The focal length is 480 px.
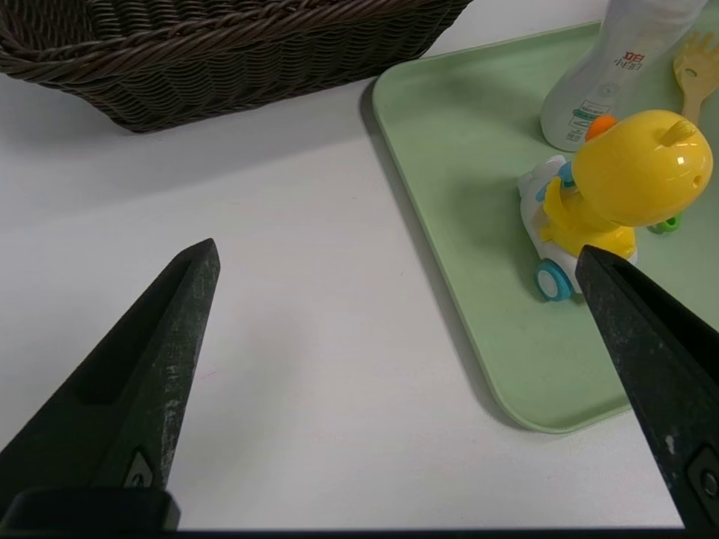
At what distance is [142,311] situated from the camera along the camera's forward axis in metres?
0.090

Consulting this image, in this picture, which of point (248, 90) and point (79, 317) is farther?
point (248, 90)

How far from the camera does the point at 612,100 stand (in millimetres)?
289

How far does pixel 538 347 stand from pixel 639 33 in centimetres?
17.7

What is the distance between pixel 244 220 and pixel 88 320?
0.110m

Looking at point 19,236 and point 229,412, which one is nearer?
point 229,412

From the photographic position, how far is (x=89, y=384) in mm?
74

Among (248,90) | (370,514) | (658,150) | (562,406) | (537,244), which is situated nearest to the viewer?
(658,150)

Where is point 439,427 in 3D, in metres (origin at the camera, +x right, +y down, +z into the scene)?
(0.045, 0.088, 0.269)

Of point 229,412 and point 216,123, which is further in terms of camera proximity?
point 216,123

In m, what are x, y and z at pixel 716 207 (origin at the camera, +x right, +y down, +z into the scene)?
(0.246, -0.042, 0.329)

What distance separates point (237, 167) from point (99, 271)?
11.0 centimetres

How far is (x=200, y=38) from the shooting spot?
0.239 metres

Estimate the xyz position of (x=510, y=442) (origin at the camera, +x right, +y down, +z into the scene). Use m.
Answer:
(0.084, 0.096, 0.268)

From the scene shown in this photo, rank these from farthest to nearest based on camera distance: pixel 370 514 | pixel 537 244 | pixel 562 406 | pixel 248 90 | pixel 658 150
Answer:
pixel 248 90 > pixel 537 244 > pixel 562 406 > pixel 370 514 > pixel 658 150

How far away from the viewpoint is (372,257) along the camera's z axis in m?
0.307

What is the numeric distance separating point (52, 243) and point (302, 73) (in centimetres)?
19.4

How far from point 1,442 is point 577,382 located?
322 millimetres

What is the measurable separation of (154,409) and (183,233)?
0.805ft

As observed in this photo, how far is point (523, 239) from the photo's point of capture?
31.4 centimetres

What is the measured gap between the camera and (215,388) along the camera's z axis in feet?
0.891

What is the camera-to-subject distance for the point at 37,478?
0.060 metres

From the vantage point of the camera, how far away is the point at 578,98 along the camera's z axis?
11.73 inches
